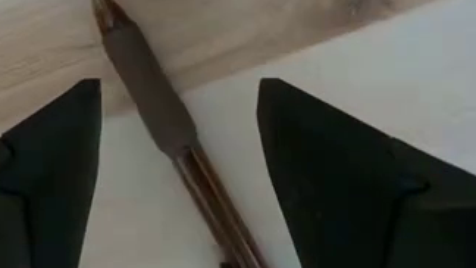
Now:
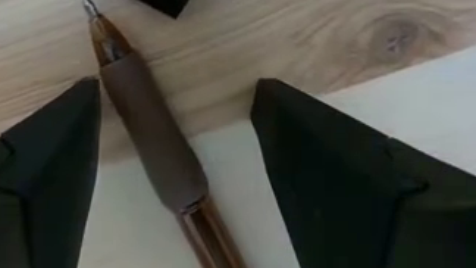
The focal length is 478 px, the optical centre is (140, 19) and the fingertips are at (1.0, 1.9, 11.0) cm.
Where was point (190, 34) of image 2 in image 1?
[178, 5]
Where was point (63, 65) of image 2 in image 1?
[71, 34]
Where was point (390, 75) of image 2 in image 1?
[349, 34]
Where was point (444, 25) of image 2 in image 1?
out of view
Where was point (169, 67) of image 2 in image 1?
[162, 33]
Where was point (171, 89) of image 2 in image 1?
[165, 53]
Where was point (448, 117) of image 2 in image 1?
[398, 68]
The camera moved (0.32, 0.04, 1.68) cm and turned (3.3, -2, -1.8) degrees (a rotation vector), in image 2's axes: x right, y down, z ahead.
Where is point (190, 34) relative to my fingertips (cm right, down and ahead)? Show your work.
Match in image 1: (178, 5)
Lens distortion: small
Corrected for the turn = (178, 5) rotated by (-3.3, 2, 1.8) degrees = (195, 34)
Parallax in x = 195 - 190 = 5 px, too small to triangulate
Estimated depth ≈ 10.5 cm
Right of the camera = (x - centre x) · depth / focal length = (190 - 140) · 10.5 / 478 = 1.1 cm
Down from the camera = (y - centre y) · depth / focal length = (34 - 19) · 10.5 / 478 = 0.3 cm
Offset = (right, down, depth) - fingertips = (1.1, 0.3, 10.5) - (1.0, 1.9, 11.0) = (0.1, -1.6, -0.5) cm
Between the fingers? maybe
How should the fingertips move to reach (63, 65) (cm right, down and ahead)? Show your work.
Match in image 1: (71, 34)
Lens distortion: small
Corrected for the turn = (71, 34) rotated by (-3.3, 2, 1.8) degrees = (87, 60)
Parallax in x = 87 - 63 = 24 px
Pixels from centre = 87 - 140 = -53 px
Depth = (focal length · move right - pixels from centre · move ahead) / parallax = (478 · 0.32 - (-53) · 1.68) / 24 = (152.96 - (-89.04)) / 24 = 242 / 24 = 10.1 cm
Right of the camera = (x - centre x) · depth / focal length = (63 - 140) · 10.1 / 478 = -1.6 cm
Down from the camera = (y - centre y) · depth / focal length = (65 - 19) · 10.1 / 478 = 1.0 cm
Offset = (right, down, depth) - fingertips = (-1.6, 1.0, 10.1) - (1.0, 1.9, 11.0) = (-2.6, -0.9, -0.9) cm
Between the fingers? maybe
